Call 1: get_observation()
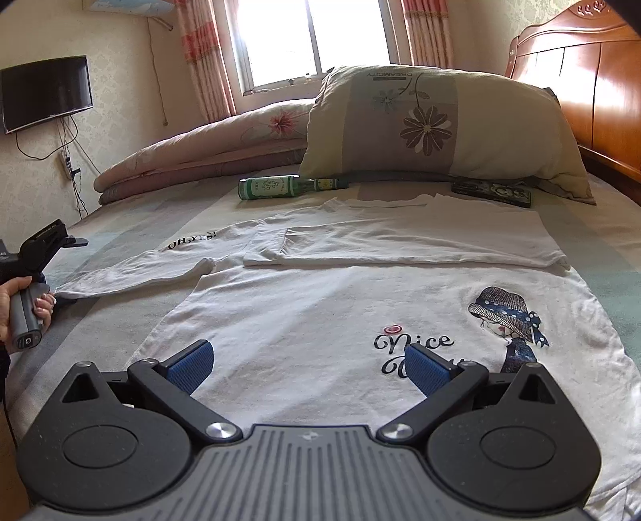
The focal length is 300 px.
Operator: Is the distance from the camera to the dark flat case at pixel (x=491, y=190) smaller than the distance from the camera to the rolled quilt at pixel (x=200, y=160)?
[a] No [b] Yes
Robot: [b] Yes
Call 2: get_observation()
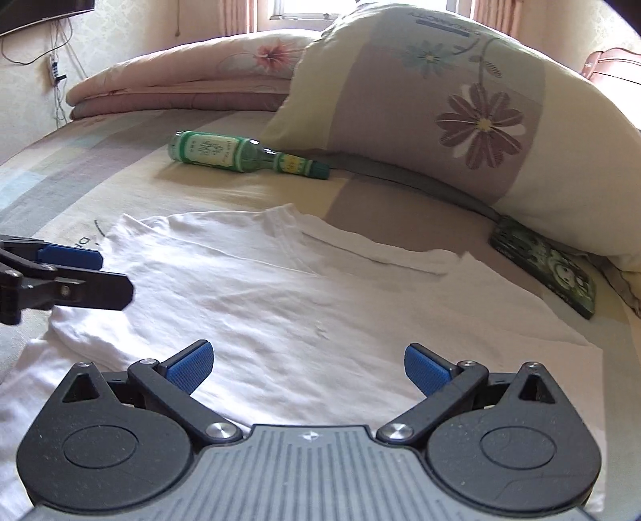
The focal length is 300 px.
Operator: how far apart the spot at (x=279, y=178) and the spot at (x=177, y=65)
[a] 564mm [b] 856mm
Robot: [a] 564mm
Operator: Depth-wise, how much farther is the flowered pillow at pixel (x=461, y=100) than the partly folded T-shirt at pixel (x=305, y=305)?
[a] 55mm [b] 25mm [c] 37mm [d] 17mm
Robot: [a] 55mm
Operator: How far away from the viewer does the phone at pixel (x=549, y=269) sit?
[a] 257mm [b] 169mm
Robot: [a] 257mm
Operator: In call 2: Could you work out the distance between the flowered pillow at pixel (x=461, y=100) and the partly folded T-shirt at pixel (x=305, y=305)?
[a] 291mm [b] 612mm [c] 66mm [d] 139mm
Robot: [a] 291mm
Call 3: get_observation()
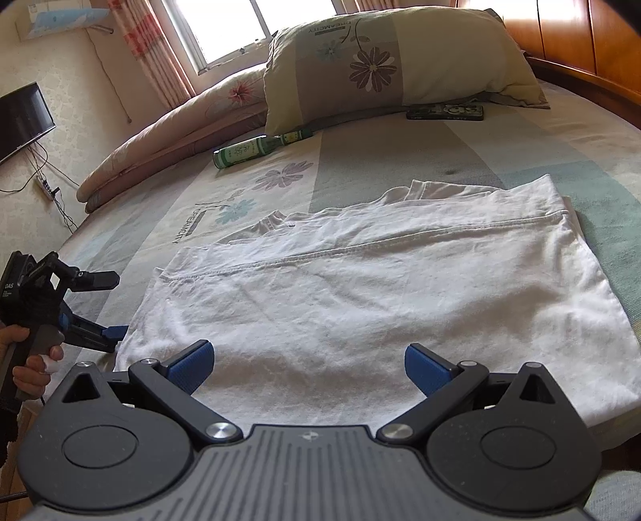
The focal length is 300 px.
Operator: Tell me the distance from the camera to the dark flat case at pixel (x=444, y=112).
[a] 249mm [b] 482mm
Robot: [b] 482mm
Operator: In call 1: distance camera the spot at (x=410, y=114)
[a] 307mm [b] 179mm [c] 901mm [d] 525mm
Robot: [d] 525mm
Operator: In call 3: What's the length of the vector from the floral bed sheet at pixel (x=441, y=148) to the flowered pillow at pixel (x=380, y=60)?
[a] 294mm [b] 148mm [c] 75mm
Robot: [a] 294mm
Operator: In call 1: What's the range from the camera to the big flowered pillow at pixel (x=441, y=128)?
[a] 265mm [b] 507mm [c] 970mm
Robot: [b] 507mm
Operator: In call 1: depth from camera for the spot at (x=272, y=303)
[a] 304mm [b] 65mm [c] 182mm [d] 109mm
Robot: [a] 304mm
